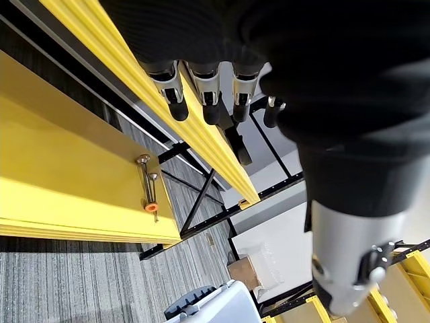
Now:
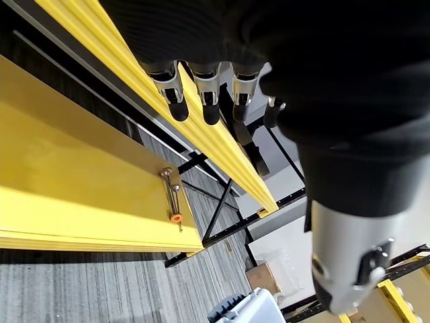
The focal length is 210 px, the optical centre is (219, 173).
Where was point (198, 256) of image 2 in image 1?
[177, 248]
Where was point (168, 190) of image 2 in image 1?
[145, 179]
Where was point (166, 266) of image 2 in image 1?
[141, 258]
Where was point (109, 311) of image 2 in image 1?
[71, 304]
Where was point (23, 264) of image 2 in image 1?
out of view
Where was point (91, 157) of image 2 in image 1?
[52, 136]
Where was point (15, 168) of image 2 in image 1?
out of view
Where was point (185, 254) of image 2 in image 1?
[162, 245]
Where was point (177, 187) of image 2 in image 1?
[154, 175]
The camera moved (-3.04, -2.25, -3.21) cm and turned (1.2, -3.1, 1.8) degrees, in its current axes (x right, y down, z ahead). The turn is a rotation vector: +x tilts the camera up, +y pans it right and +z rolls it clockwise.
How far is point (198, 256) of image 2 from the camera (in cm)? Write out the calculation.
Same point in image 1: (177, 248)
Lens distortion: small
Without the rotation = (177, 248) rotated by (-1.2, 3.1, -1.8) degrees = (191, 253)
Parallax in x = 191 − 198 = -7 px, too small to triangulate
Depth ≈ 106.6 cm
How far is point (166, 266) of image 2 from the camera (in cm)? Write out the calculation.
Same point in image 1: (141, 258)
Lens distortion: small
Without the rotation = (141, 258) rotated by (-1.2, 3.1, -1.8) degrees = (156, 264)
Parallax in x = 156 − 166 = -10 px
Pixels from centre = 156 − 219 = -63 px
Depth = (focal length × move right − pixels from centre × move ahead) / parallax = (210 × (-3.04) − (-63) × (-3.21)) / (-10) = (-638.4 − 202.23) / (-10) = -840.63 / (-10) = 84.1 cm
